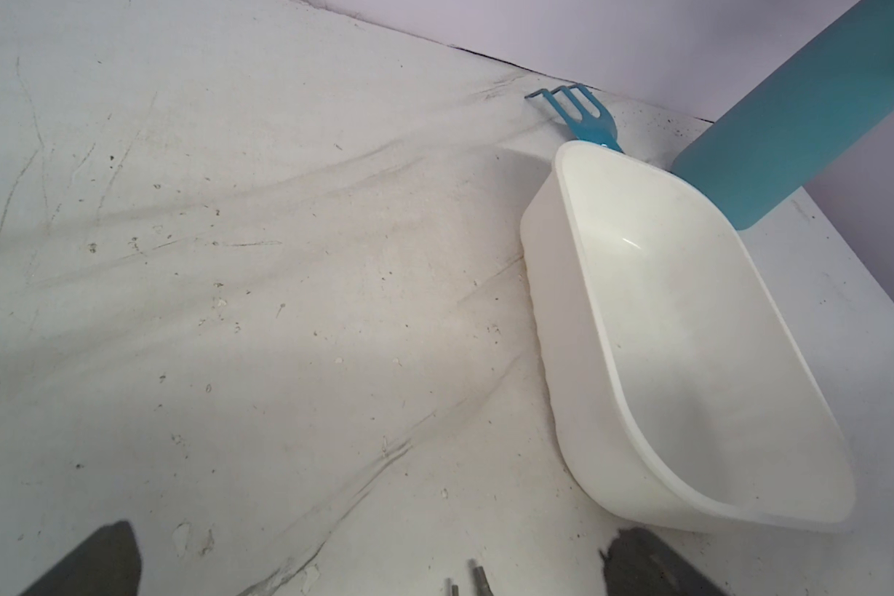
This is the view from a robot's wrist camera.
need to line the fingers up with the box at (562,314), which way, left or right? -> Right
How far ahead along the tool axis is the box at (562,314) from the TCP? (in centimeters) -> 19.1 centimetres
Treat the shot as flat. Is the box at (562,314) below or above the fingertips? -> Above
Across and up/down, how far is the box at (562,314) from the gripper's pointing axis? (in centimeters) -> Right by 11.0 centimetres and down by 6.5 centimetres
